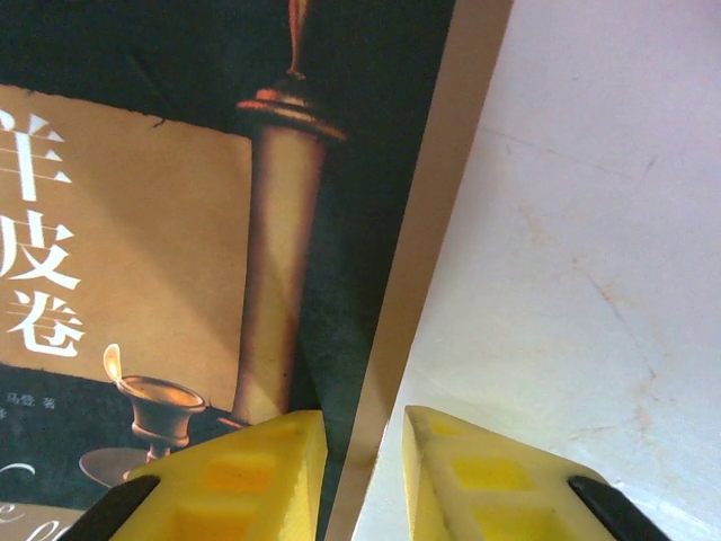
- Please tell me the depth of the spot at (186, 24) as seen from the camera.
- 61 mm
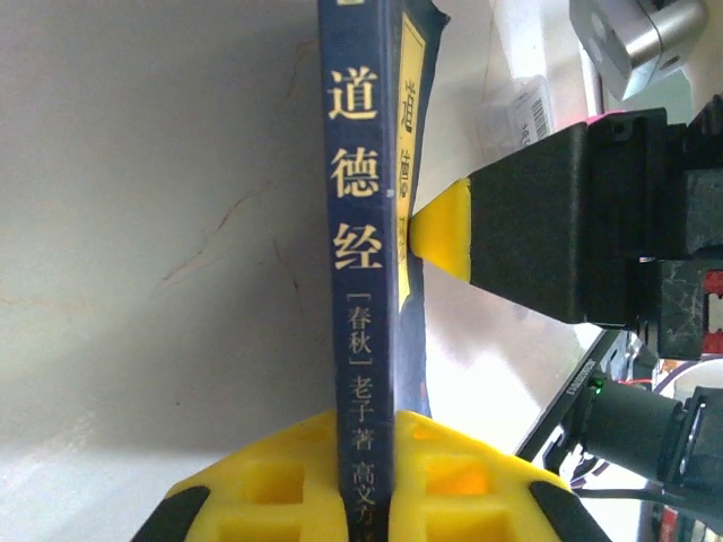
- Please tell me the depth of the spot at (559, 383) as seen from the camera.
- 334 mm
